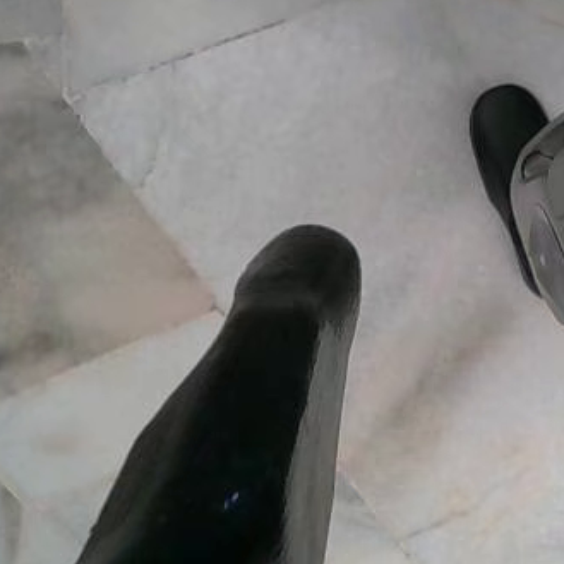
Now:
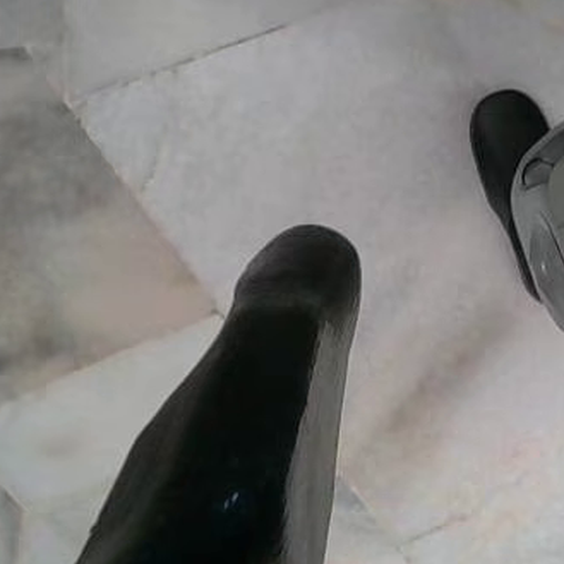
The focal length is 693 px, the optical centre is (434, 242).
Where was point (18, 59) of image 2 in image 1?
[16, 54]
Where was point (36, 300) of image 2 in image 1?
[35, 296]
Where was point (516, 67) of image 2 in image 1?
[516, 62]
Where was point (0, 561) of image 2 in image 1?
[0, 557]
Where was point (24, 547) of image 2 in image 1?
[24, 543]
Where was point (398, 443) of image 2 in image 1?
[398, 438]
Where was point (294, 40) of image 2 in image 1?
[293, 35]
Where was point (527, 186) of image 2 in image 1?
[526, 178]
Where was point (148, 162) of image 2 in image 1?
[147, 157]
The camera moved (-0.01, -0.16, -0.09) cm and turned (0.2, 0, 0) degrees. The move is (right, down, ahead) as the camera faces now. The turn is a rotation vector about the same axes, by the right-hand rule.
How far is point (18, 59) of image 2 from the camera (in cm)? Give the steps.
In image 1: (16, 54)
Lens distortion: too large to triangulate
Estimated depth ≈ 57.9 cm
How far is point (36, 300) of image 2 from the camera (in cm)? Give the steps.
In image 1: (35, 296)
Lens distortion: too large to triangulate
Estimated depth ≈ 62.5 cm
